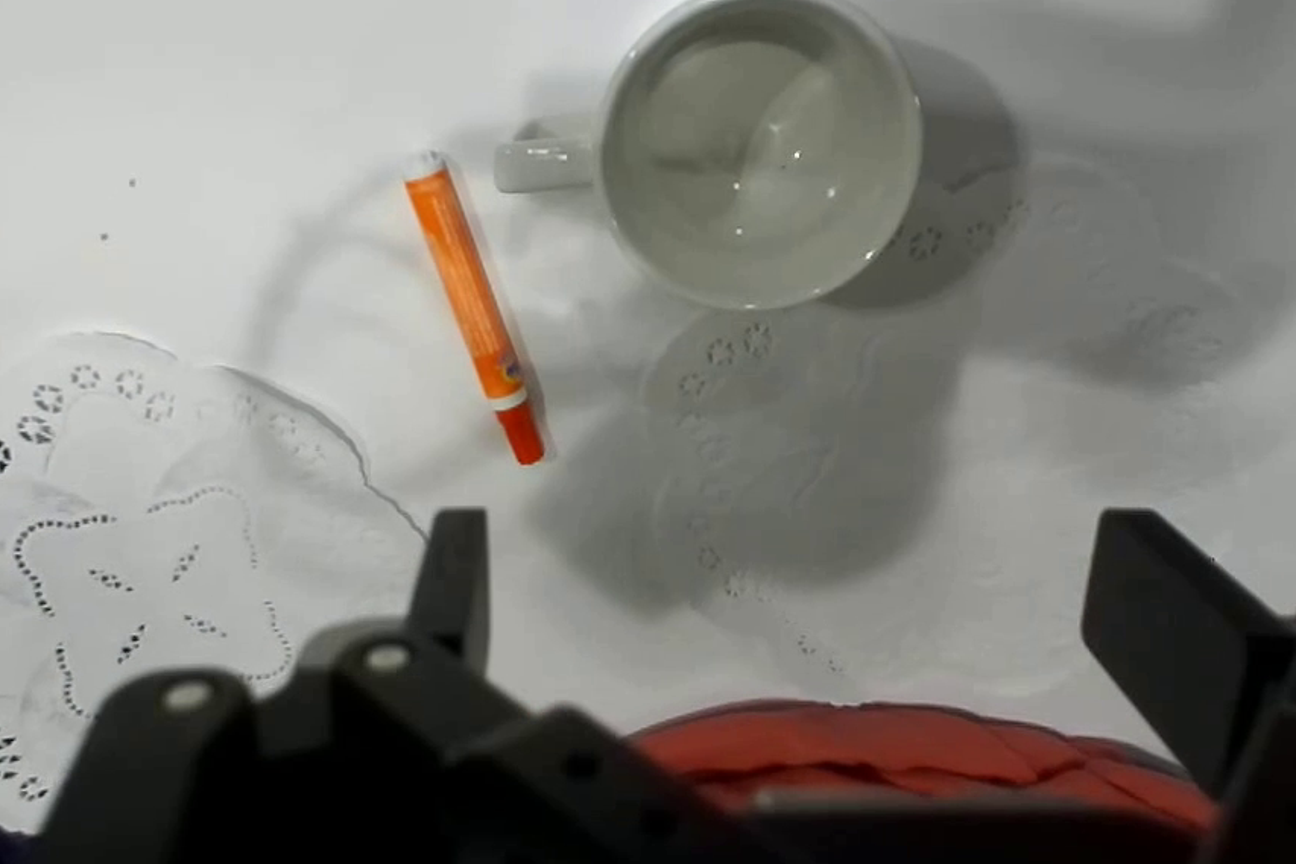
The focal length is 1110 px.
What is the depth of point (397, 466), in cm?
47.7
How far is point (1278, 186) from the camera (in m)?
0.414
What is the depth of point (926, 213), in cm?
42.1
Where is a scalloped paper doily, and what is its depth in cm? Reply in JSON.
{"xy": [125, 559], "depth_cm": 48.2}
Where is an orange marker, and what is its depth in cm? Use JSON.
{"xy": [477, 309], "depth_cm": 43.2}
